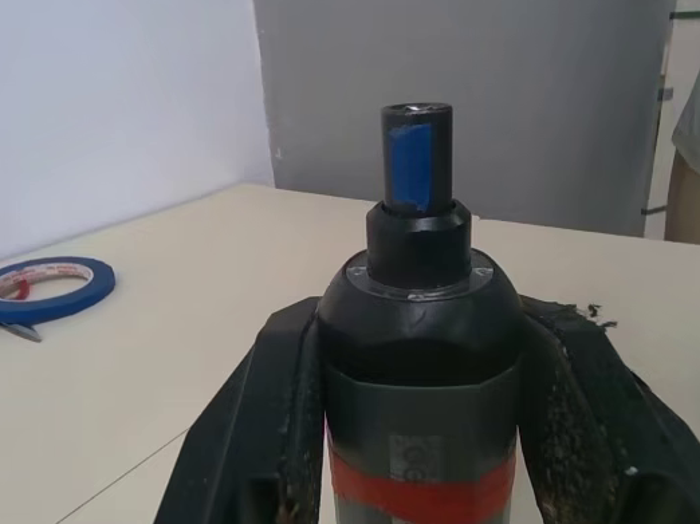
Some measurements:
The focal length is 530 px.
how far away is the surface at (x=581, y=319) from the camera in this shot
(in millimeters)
Approx. 79 millimeters

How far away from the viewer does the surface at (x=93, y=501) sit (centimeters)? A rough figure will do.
Approx. 25 centimeters

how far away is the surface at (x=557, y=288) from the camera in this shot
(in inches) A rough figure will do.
Approx. 16 inches

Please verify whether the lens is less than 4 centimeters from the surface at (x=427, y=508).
Nope

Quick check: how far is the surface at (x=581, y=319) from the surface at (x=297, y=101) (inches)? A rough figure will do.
Approx. 31 inches

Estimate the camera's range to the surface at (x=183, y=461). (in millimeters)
Approx. 65 millimeters

